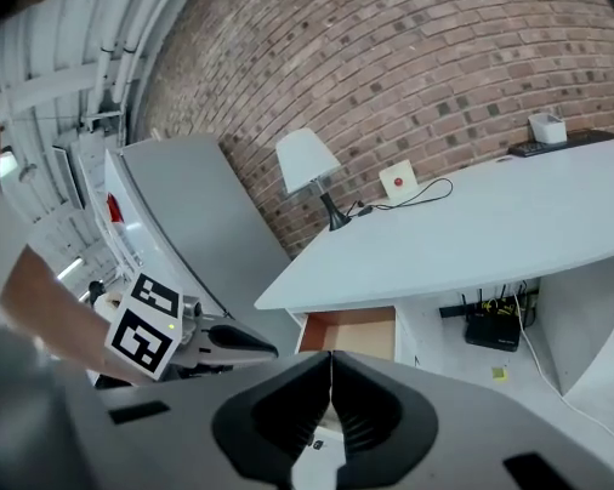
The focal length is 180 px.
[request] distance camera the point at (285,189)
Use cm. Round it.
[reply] 97 centimeters from the camera.
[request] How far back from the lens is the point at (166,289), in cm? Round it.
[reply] 19 centimeters, roughly.
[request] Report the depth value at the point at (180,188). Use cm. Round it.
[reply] About 74 centimeters from the camera.
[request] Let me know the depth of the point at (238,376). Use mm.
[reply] The point at (238,376) sits about 68 millimeters away.
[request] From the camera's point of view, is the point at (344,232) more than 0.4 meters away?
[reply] Yes
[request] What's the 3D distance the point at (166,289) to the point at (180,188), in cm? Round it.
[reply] Around 75 centimeters.
